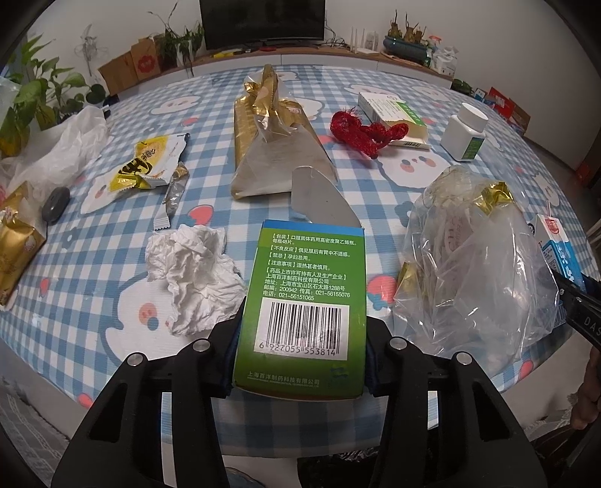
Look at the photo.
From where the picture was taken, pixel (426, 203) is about 12.9 centimetres away.
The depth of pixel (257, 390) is 6.7 centimetres.
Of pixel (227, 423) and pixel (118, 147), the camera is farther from pixel (118, 147).
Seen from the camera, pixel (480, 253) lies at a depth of 8.0 centimetres.
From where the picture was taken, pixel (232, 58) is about 94.4 centimetres away.
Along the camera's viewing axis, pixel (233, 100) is 28.6 centimetres out.
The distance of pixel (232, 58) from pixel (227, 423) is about 147.6 centimetres.
